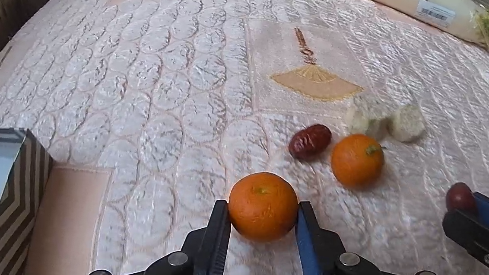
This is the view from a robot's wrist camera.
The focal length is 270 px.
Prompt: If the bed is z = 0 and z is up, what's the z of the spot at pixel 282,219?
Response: approximately 3.5 cm

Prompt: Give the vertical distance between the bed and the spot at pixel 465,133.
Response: approximately 0.0 cm

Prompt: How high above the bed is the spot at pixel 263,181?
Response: approximately 3.7 cm

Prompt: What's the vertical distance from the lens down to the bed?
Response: approximately 13.9 cm

